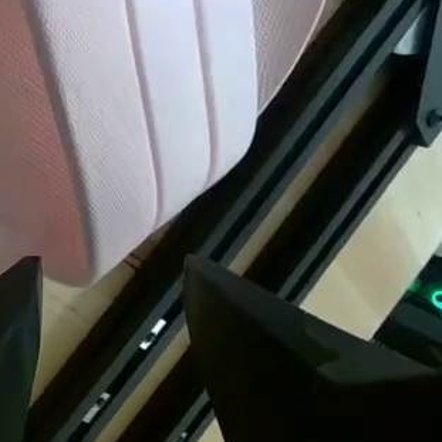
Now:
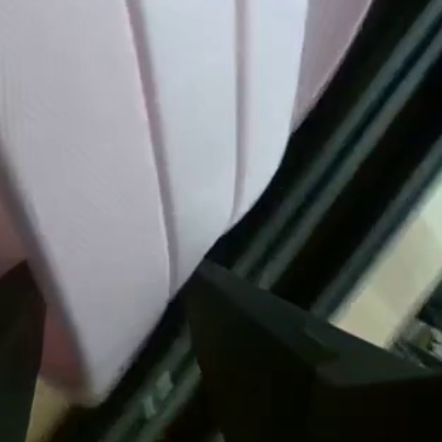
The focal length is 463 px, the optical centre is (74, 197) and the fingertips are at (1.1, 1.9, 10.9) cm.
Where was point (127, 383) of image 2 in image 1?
[123, 328]
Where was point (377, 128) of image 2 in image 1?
[336, 119]
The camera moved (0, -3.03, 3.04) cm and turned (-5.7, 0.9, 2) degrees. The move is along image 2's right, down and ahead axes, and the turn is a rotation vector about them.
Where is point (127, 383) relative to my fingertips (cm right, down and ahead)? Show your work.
In image 1: (123, 328)
Lens distortion: small
With the camera's turn undone = (123, 328) rotated by (5.7, -0.9, -2) degrees = (118, 278)
Shift in y = 278 - 383 = -105 px
Pixels from centre = 278 - 197 = 81 px
Depth = (focal length * move down - pixels from centre * move ahead) / shift = (463 * (-3.03) - 81 * 3.04) / (-105) = (-1402.89 - 246.24) / (-105) = -1649.13 / (-105) = 15.7 cm
Right of the camera = (x - centre x) * depth / focal length = (127 - 74) * 15.7 / 463 = 1.8 cm
Down from the camera = (y - centre y) * depth / focal length = (383 - 197) * 15.7 / 463 = 6.3 cm
From the fingertips = (right, down, depth) - fingertips = (1.8, 6.3, 15.7) - (1.1, 1.9, 10.9) = (0.7, 4.4, 4.8) cm
If I closed now, would that point be between the fingertips? no
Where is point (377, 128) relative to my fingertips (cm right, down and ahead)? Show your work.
In image 1: (336, 119)
Lens distortion: small
With the camera's turn undone = (336, 119) rotated by (5.7, -0.9, -2) degrees = (329, 62)
Shift in y = 62 - 128 = -66 px
Pixels from centre = 62 - 197 = -135 px
Depth = (focal length * move down - pixels from centre * move ahead) / shift = (463 * (-3.03) - (-135) * 3.04) / (-66) = (-1402.89 - (-410.4)) / (-66) = -992.49 / (-66) = 15.0 cm
Right of the camera = (x - centre x) * depth / focal length = (377 - 74) * 15.0 / 463 = 9.8 cm
Down from the camera = (y - centre y) * depth / focal length = (128 - 197) * 15.0 / 463 = -2.2 cm
From the fingertips = (right, down, depth) - fingertips = (9.8, -2.2, 15.0) - (1.1, 1.9, 10.9) = (8.7, -4.1, 4.1) cm
If I closed now, would that point be between the fingertips? no
